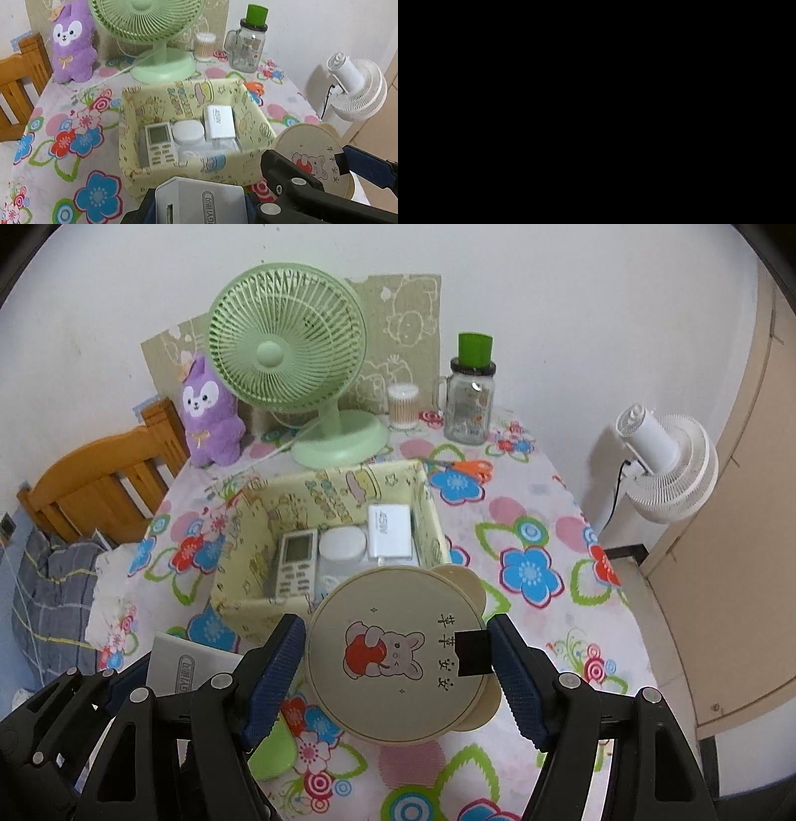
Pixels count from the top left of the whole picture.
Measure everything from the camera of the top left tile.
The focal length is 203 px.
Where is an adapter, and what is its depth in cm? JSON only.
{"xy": [219, 122], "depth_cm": 33.5}
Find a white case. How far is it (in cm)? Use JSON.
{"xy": [187, 133], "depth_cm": 34.1}
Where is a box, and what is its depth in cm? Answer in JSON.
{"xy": [198, 171], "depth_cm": 22.2}
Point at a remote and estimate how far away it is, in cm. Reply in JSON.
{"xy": [158, 143], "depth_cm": 31.8}
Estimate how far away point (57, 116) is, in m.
0.374
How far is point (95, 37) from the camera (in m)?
0.473
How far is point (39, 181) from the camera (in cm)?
27.4
